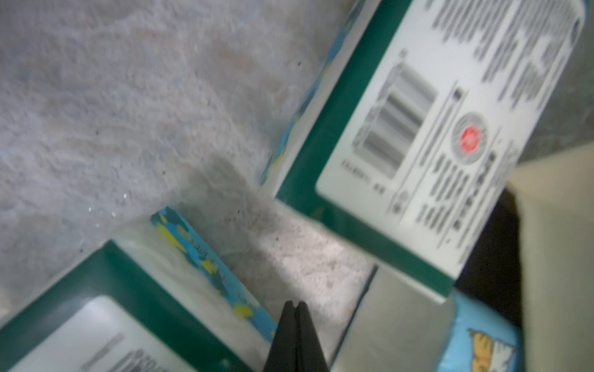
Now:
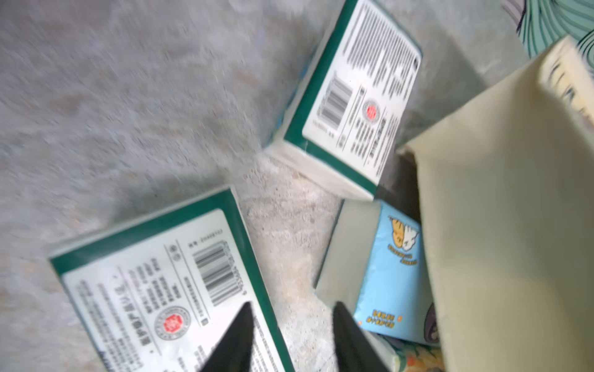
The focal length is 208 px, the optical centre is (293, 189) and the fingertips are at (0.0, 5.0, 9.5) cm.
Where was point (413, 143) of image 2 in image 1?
[516, 175]
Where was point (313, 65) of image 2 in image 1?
[354, 36]
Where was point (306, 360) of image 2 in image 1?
out of view
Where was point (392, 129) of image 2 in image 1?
[504, 172]
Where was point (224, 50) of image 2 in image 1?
[200, 6]
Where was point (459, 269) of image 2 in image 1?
out of view
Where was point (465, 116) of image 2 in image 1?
out of view
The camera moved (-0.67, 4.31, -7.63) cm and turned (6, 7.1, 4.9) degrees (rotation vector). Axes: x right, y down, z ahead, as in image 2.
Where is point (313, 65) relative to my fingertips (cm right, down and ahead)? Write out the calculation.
Match in image 1: (354, 36)
Lens distortion: small
Corrected for the turn = (354, 36) rotated by (-6, -7.1, -4.9) degrees = (313, 67)
Parallax in y = 67 - 65 = 2 px, too small to triangulate
Depth by eye ≈ 16.2 cm
Right of the camera ≈ 1.6 cm
Down from the camera ≈ -9.1 cm
Offset = (right, down, depth) - fingertips = (1.6, -9.1, 16.2) - (0.0, 5.0, 9.5) = (1.6, -14.1, 6.7) cm
Would closing now pinch that exact spot? no
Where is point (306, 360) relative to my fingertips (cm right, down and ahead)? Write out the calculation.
Match in image 1: out of view, so can't triangulate
Depth by eye ≈ 20.9 cm
Right of the camera ≈ 1.3 cm
Down from the camera ≈ 16.0 cm
Offset = (right, down, depth) - fingertips = (1.3, 16.0, 20.9) - (0.0, 5.0, 9.5) = (1.3, 11.0, 11.4) cm
Would closing now pinch that exact spot? no
